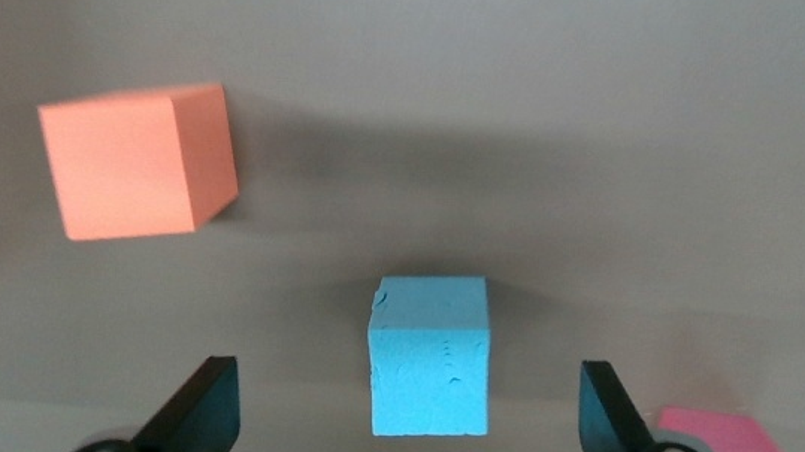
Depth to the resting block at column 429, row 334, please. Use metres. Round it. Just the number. 0.28
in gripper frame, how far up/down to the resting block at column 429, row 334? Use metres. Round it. 0.03 down
